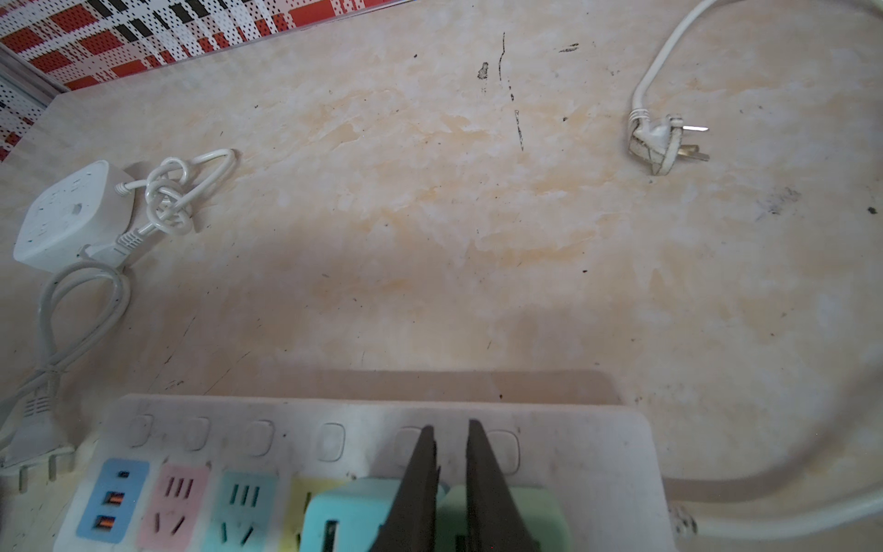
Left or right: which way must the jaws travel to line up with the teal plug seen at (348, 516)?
left
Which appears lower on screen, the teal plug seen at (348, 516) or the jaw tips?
the teal plug seen at (348, 516)
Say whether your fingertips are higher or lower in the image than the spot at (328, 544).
higher
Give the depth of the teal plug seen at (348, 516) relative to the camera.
9.9 cm
